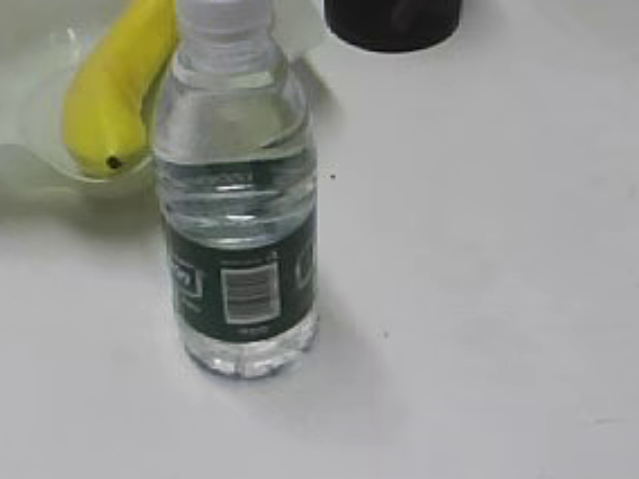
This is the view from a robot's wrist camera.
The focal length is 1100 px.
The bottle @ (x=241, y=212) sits 37 centimetres from the camera.
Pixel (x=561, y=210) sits 51 centimetres from the camera.
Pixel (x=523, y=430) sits 42 centimetres from the camera.
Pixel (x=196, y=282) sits 40 centimetres from the camera.
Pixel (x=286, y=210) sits 38 centimetres from the camera.
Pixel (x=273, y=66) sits 36 centimetres from the camera.
